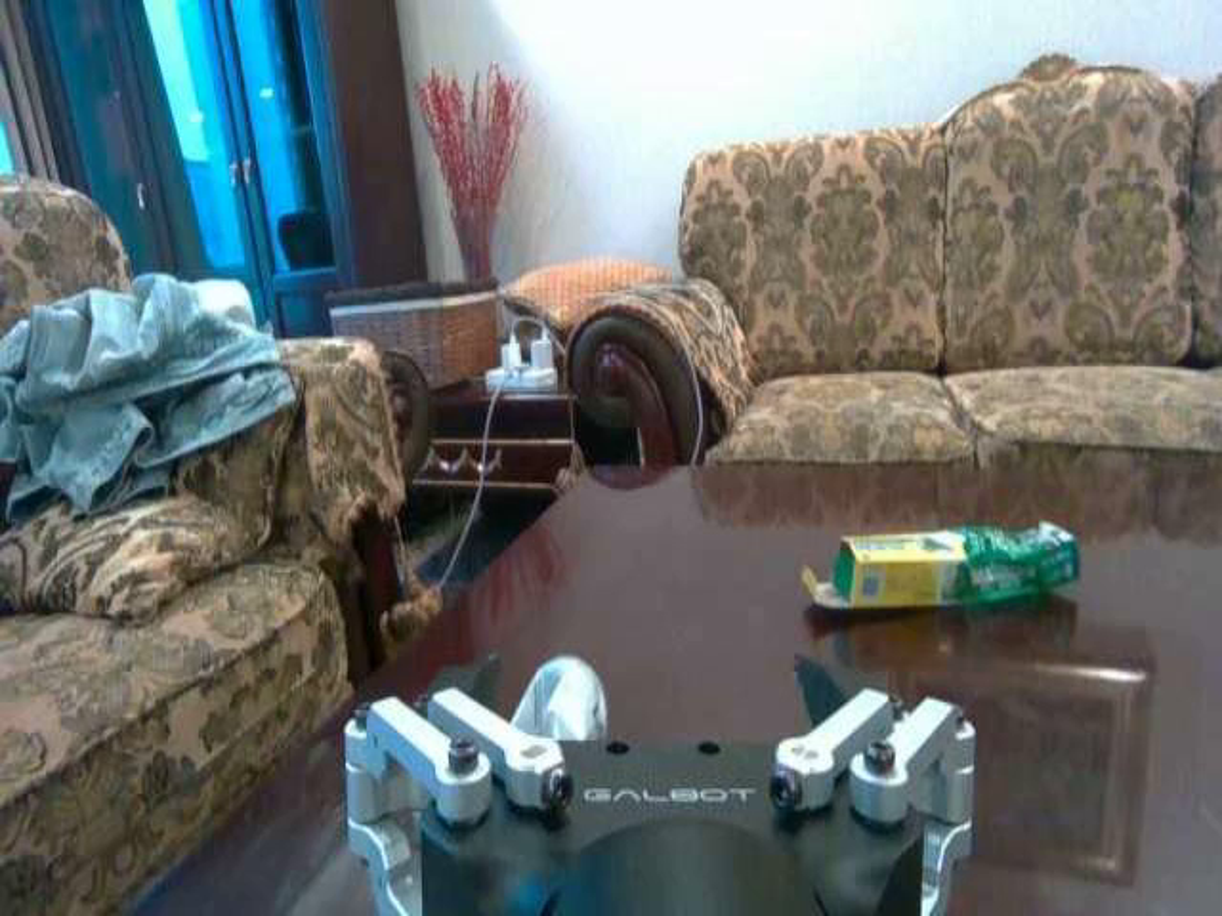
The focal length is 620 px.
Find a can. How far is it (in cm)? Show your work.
Position in the image: (564, 703)
Opposite edges: (520, 698), (606, 698)
Span in pixels = 606 − 520 = 86 px
Real span ≈ 5.5 cm
Depth = focal length × real span ÷ span in pixels = 620 × 5.5 ÷ 86 = 39.7 cm
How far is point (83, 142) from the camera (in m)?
2.660
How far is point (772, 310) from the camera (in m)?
1.824
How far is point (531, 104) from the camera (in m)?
2.323
